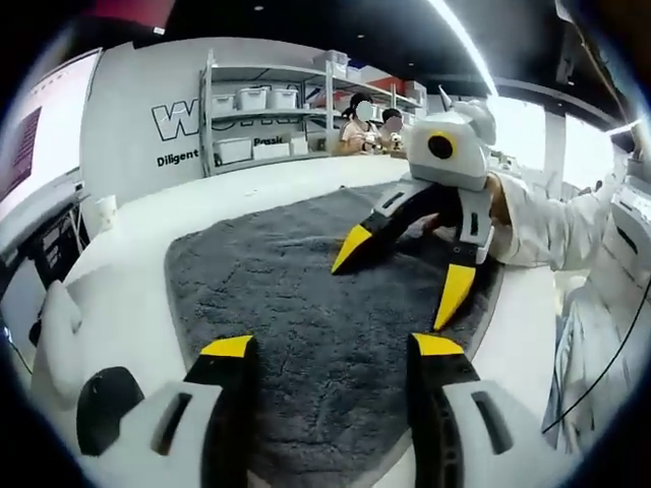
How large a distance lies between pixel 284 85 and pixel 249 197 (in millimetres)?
2979

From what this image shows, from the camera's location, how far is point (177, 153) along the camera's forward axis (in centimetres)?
188.9

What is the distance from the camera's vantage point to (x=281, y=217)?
309mm

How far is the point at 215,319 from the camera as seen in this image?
129 mm

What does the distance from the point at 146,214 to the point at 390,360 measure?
62.2cm

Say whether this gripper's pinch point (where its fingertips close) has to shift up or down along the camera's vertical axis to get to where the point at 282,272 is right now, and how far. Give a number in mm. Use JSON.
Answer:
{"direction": "up", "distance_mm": 25}

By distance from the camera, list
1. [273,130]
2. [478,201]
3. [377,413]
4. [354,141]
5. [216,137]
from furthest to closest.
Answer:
[273,130] → [216,137] → [354,141] → [478,201] → [377,413]

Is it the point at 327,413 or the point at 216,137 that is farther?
the point at 216,137

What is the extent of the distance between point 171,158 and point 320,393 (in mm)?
2773

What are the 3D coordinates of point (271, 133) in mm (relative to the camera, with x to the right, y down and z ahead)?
(-806, -1533, 2626)

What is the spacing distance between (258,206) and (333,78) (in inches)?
115.22

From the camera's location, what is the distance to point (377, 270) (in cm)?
18.5

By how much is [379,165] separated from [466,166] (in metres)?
0.855

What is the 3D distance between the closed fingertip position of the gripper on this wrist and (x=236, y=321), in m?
0.061

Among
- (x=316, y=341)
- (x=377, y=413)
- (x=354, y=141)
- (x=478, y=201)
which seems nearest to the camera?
(x=377, y=413)

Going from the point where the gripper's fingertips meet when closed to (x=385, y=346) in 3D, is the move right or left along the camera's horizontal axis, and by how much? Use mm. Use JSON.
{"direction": "right", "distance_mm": 35}

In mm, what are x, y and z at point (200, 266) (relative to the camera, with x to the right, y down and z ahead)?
(-129, 23, 188)

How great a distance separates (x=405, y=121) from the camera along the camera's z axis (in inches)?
136.92

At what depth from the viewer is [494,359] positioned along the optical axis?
92 mm

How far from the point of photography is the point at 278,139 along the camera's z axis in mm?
2733

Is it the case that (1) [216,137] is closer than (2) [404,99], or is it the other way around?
(1) [216,137]

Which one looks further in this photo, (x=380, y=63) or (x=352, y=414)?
(x=380, y=63)

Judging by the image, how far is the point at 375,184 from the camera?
1.681 feet

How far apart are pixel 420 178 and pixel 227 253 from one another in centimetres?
21.6

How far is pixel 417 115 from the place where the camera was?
4.136 m

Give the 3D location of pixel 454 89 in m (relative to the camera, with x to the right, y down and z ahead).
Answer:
(3.256, -4.020, 3.795)

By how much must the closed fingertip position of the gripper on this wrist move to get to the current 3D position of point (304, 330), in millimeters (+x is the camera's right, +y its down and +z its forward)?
(-13, 4, 2)
